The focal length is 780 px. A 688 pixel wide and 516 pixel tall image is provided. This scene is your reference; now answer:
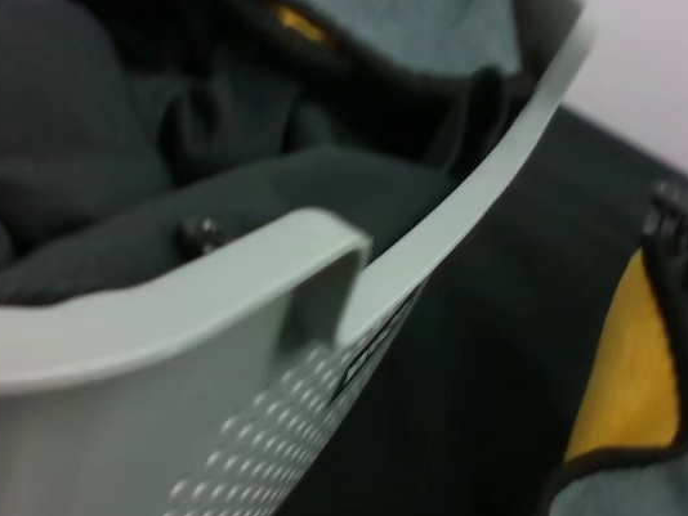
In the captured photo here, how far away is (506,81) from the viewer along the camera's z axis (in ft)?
0.976

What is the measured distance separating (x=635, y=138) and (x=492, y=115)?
624 mm

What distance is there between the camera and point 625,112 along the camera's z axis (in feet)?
2.784

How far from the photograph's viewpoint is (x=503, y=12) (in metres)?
0.321

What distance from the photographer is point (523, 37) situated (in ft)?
1.060

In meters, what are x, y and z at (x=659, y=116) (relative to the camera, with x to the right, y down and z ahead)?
(0.328, -0.148, 0.840)

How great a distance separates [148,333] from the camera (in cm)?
8.6

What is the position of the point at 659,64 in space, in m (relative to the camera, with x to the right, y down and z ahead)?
(0.320, -0.196, 0.821)

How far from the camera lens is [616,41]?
82.6 cm

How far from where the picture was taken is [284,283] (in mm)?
104

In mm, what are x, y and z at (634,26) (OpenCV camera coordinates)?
(292, -234, 815)

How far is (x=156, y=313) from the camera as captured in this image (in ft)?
0.294

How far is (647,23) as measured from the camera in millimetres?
810
